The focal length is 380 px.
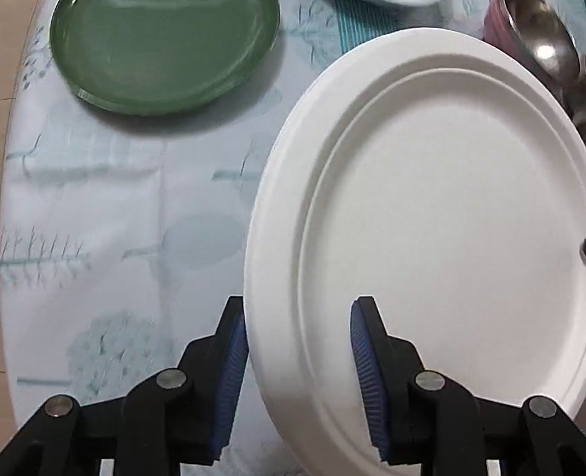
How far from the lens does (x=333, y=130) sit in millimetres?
125

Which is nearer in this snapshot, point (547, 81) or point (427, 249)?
point (427, 249)

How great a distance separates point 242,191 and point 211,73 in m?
0.089

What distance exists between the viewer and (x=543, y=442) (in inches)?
2.31

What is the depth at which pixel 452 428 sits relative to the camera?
66mm

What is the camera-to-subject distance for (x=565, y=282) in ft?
0.581

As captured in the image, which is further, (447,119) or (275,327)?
(447,119)

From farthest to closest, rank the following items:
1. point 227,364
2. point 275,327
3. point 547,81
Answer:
point 547,81 → point 275,327 → point 227,364

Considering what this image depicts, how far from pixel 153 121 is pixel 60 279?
12.4 centimetres

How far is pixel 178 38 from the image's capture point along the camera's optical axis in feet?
0.806

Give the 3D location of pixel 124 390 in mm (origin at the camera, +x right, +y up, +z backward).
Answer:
(-110, -101, -219)

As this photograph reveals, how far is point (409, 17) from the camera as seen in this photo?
305mm

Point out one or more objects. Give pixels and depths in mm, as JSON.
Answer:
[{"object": "table", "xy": [151, 227], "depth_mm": 234}, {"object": "green plate", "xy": [167, 26], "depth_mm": 244}, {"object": "large white plate", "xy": [436, 239], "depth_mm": 153}]

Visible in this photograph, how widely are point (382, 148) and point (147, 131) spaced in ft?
0.552

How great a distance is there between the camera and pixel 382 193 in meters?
0.145

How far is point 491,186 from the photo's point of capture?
6.55 inches

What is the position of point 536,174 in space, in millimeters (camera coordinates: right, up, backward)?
(137, 34, -179)

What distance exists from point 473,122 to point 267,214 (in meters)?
0.116
